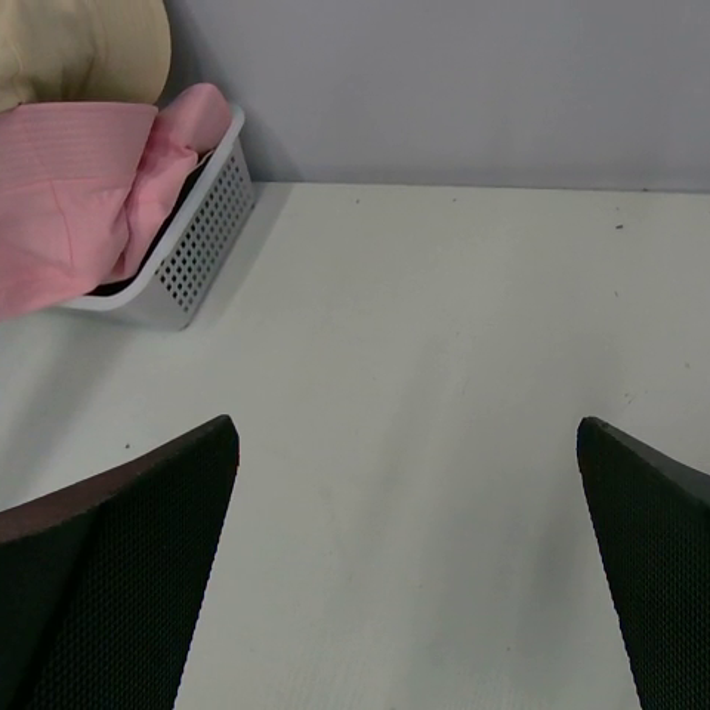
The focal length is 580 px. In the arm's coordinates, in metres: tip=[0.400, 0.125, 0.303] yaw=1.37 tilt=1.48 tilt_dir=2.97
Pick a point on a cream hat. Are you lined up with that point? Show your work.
Cream hat: at (3, 52)
Where the gripper would land if lowered straight down: (538, 616)
Error right in the image ≈ -0.296 m
Error up in the image ≈ 0.333 m
Image right, in the arm's axes = (cos(yaw), sin(yaw)) = (cos(1.37), sin(1.37)) = (0.199, 0.980)
Image up, in the arm's axes = (-sin(yaw), cos(yaw)) = (-0.980, 0.199)
Move = error right * image right + error up * image up = -0.296 * (0.199, 0.980) + 0.333 * (-0.980, 0.199) = (-0.385, -0.224) m
New position = tip + move = (0.400, 0.125) + (-0.385, -0.224) = (0.015, -0.099) m
Length of the move = sqrt((-0.385)^2 + (-0.224)^2) = 0.445 m
Lined up (within 0.02 m)? 0.445 >= 0.02, so no
